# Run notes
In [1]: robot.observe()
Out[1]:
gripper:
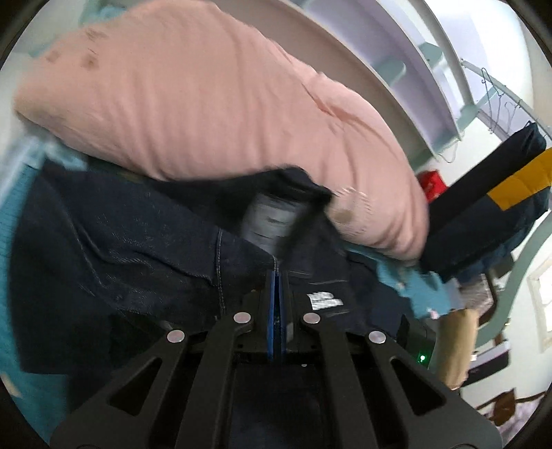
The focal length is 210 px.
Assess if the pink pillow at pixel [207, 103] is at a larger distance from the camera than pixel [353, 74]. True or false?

False.

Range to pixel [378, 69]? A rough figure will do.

25 in.

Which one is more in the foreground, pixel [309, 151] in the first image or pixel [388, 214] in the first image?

Pixel [309, 151] in the first image.

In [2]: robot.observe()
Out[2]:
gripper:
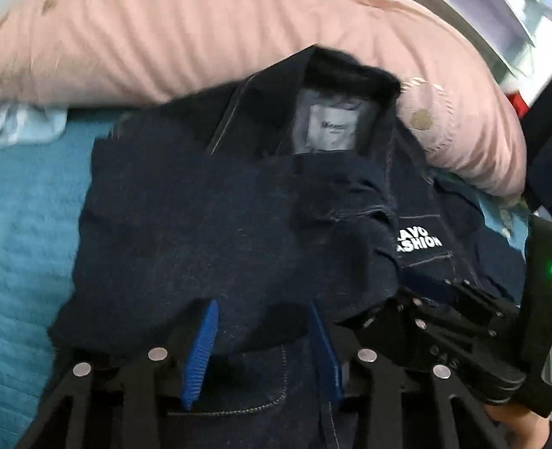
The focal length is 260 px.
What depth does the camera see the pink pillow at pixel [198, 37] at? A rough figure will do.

7 in.

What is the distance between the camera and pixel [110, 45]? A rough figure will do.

6 in.

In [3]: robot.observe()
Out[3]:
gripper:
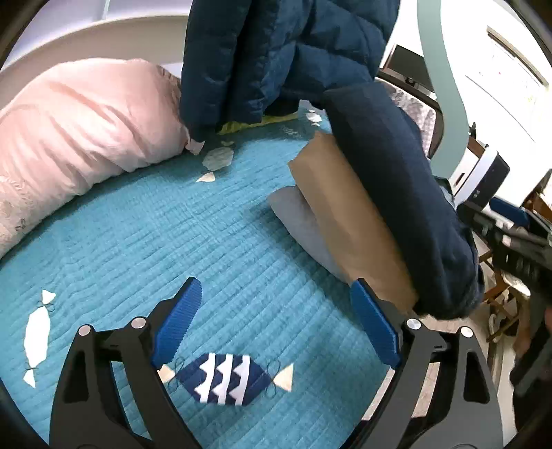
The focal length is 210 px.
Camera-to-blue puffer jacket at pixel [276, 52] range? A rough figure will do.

10 in.

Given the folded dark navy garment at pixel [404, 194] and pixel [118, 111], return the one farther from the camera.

Pixel [118, 111].

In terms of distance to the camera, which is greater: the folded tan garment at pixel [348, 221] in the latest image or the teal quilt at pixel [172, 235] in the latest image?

The teal quilt.

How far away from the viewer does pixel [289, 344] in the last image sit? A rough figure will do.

9 in.

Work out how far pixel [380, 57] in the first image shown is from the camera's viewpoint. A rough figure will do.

23 in.

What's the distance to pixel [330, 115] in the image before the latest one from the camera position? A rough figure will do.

10 in.

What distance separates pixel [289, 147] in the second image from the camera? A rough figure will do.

10 in.

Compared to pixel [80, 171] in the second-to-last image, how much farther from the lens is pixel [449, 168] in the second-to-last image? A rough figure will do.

7 in.

